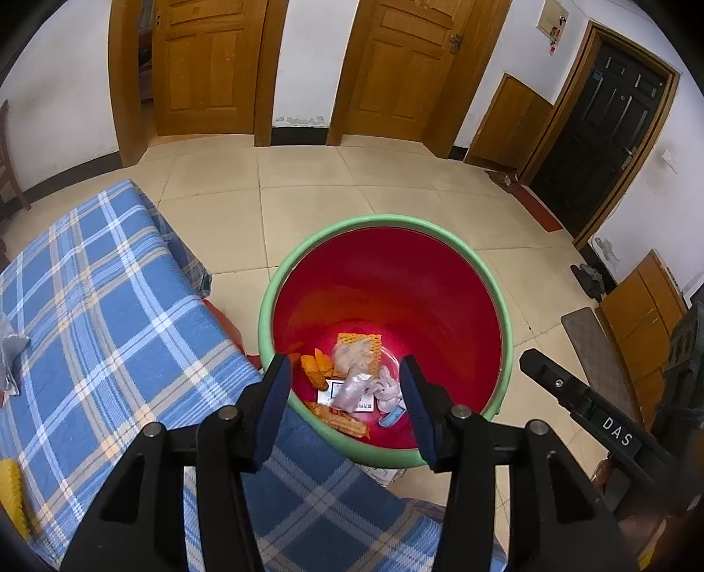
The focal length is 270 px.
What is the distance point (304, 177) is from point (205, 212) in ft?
1.72

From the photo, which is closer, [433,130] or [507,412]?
[507,412]

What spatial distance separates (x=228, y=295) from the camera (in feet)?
2.62

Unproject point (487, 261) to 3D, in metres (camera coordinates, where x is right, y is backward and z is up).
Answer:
(0.666, -1.179, 0.143)

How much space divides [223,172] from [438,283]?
1.30 metres

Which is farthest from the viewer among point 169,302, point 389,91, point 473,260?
point 389,91

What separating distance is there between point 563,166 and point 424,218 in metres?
1.78

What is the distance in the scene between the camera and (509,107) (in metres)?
1.47

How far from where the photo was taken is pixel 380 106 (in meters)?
1.59

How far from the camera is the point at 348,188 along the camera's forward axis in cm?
128.0

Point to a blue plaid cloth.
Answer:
(101, 317)

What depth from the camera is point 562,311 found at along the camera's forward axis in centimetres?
110.6

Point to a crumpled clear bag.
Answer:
(352, 387)

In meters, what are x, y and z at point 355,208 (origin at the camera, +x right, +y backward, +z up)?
(0.029, -1.192, 0.377)

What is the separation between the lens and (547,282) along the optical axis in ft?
4.00

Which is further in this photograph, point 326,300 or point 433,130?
point 433,130

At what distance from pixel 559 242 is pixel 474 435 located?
2.25m

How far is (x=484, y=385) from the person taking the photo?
0.24 meters

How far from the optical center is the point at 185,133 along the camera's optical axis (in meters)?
1.38
